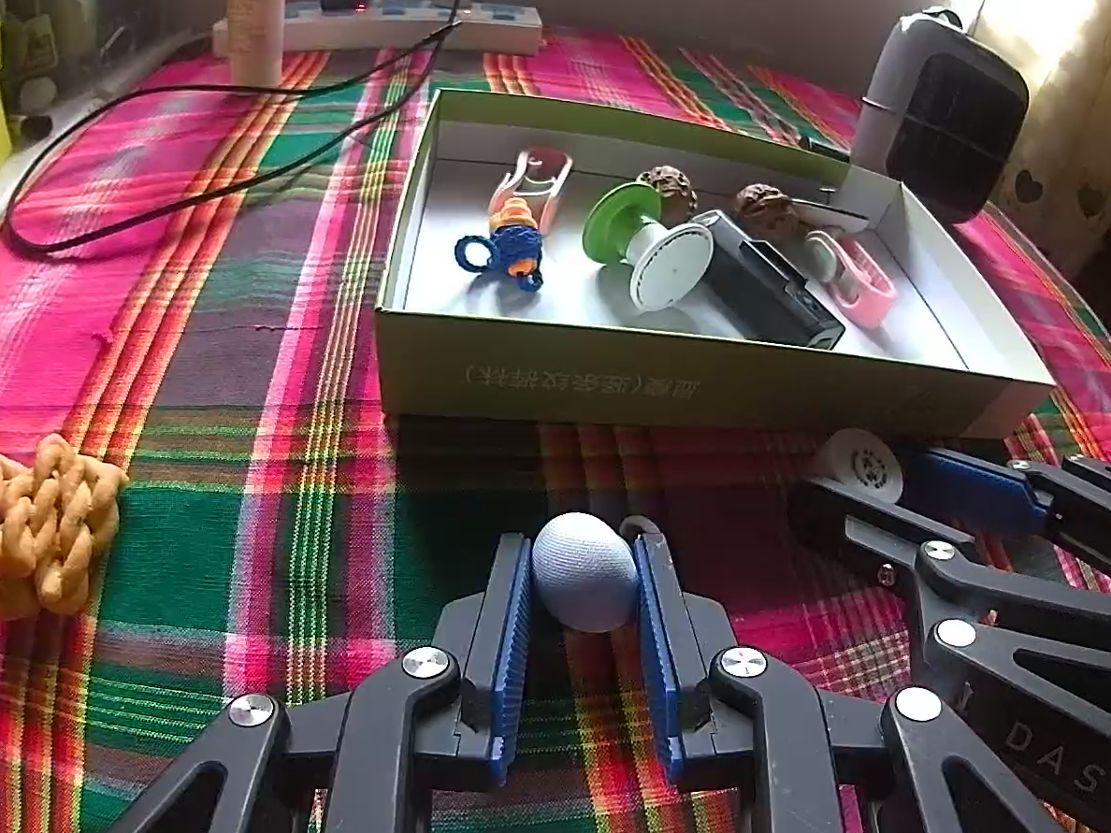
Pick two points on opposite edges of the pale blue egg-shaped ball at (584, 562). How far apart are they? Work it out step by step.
Real size: about 2.4 cm
Edge pixels: (584, 513), (584, 633)
Apparent size = 633 - 513 = 120 px
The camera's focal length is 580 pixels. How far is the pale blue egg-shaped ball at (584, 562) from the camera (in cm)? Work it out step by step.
Depth = focal length * real size / apparent size = 580 * 2.4 / 120 = 11.6 cm
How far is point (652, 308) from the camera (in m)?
0.19
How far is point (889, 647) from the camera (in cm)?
13.0
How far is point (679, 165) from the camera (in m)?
0.25
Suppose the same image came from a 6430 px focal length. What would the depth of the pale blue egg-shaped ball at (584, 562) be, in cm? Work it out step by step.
Depth = focal length * real size / apparent size = 6430 * 2.4 / 120 = 128.6 cm
